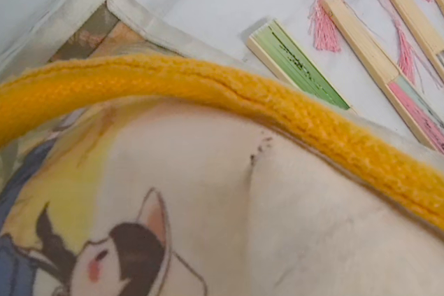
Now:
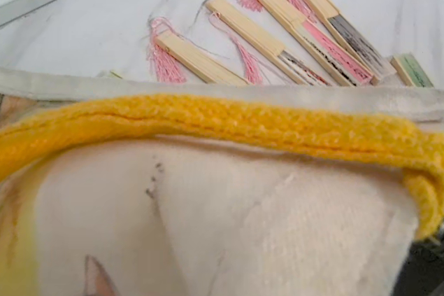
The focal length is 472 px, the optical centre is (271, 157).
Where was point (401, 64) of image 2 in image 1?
out of view
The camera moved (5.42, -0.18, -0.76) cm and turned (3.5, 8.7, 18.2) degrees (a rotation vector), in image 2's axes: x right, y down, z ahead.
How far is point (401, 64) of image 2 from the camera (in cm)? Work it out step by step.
In image 1: out of view, so can't triangulate
Depth by eye: about 58.7 cm
